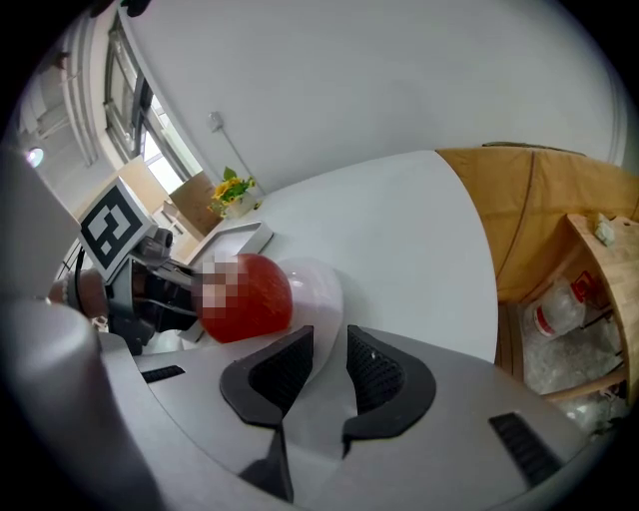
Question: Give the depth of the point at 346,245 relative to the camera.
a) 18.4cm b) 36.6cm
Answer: a

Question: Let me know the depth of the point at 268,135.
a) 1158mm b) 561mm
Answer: b

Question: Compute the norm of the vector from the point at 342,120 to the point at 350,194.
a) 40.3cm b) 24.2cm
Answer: a

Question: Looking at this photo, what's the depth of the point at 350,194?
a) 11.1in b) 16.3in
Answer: a

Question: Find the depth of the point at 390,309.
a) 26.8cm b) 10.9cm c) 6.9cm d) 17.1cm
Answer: b

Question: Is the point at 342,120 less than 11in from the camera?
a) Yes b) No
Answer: b

